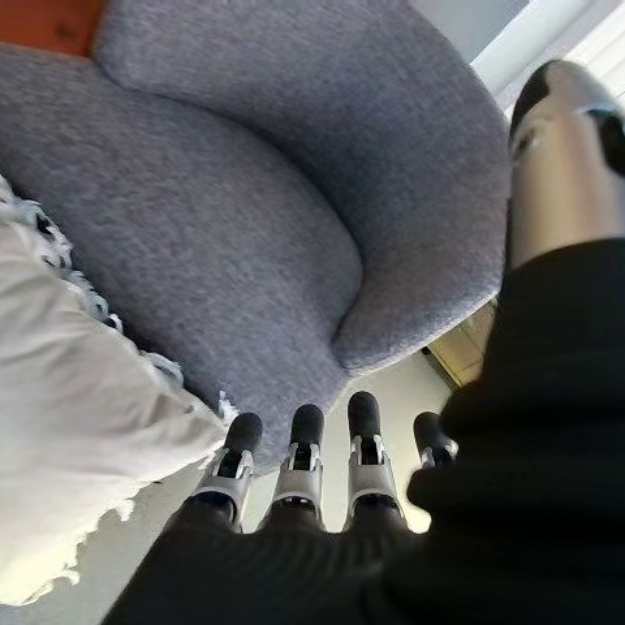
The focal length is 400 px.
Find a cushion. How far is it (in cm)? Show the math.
Location: (223, 257)
Endpoints: (13, 47), (342, 386)
Apparent size = √((342 − 13)² + (386 − 47)²) = 472 px
Actual size ≈ 57.0 cm
Distance = focal length × actual size ÷ apparent size = 400 × 57.0 ÷ 472 = 48.3 cm
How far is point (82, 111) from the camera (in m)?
0.474
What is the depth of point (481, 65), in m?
0.881
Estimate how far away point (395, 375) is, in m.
1.396
